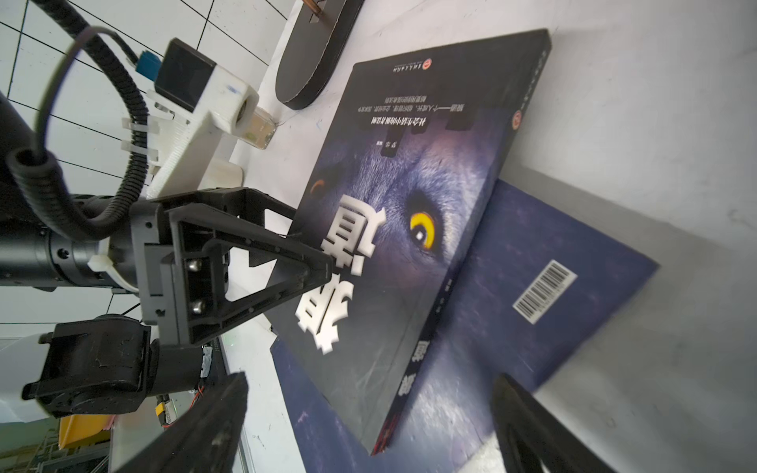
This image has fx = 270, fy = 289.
Q: If the barcode were pushed sideways toward the image's nearest edge, would it go left or right?
[A] right
[B] left
A: [A] right
Q: Suppose a grasp at the current spot misses the barcode. Seen from the camera, which side of the empty grasp is the barcode on, left or right?
[A] right
[B] left
A: [A] right
